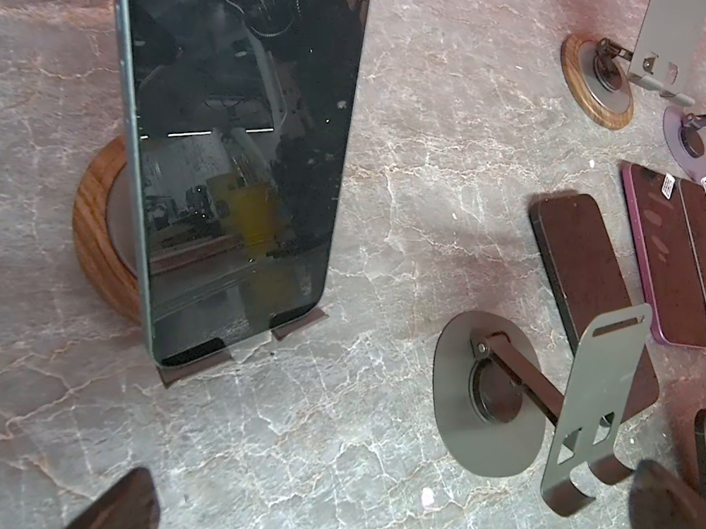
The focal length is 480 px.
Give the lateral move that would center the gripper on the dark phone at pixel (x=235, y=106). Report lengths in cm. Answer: left by 4.4 centimeters
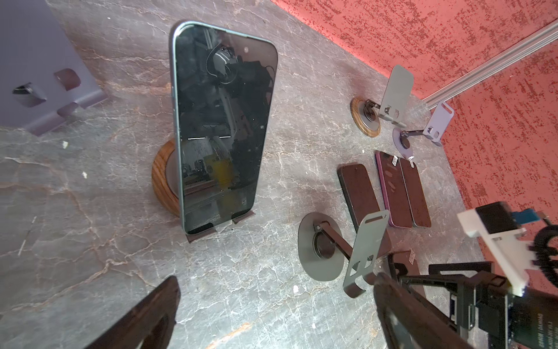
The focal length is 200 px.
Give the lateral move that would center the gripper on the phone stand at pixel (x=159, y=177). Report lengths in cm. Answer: left by 11.0 centimeters
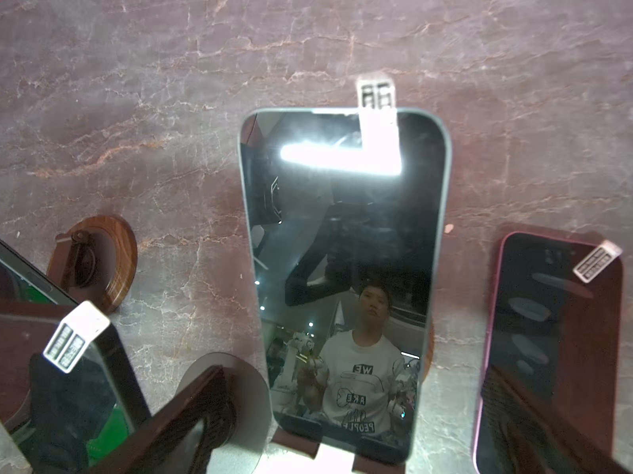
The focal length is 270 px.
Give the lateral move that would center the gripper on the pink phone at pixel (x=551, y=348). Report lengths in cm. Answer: right by 12.7 centimeters
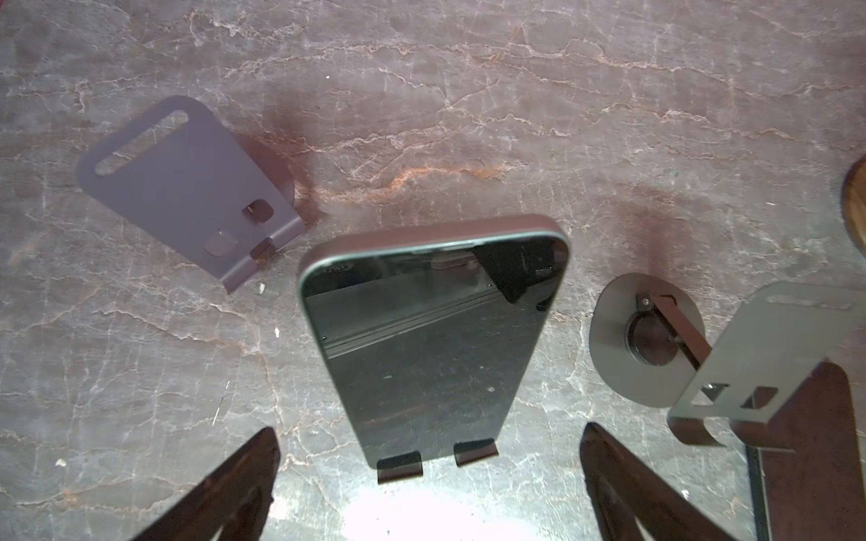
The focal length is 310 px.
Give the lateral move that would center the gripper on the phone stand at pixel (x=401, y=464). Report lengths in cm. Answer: left by 1.4 centimeters
